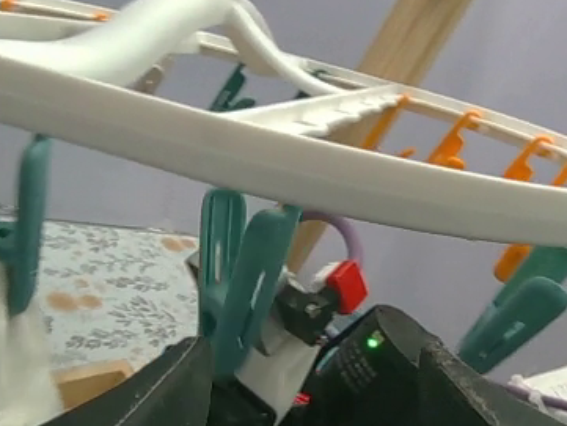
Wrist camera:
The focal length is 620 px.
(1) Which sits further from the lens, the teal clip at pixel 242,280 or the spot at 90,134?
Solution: teal clip at pixel 242,280
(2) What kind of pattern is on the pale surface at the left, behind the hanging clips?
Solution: It has a leafy, plant-like pattern in grey with some tan patches.
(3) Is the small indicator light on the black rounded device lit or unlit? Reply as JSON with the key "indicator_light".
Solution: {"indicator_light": "lit"}
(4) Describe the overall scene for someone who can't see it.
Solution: A white plastic hanging rack stretches across the upper part of the view, with teal clips hanging from it and orange hooks along its far side. Below and behind it are black equipment, a red block-shaped part and a wooden post, against a plain greyish-purple wall.
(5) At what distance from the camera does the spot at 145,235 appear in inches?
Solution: 42.0
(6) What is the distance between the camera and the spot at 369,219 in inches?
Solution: 6.0
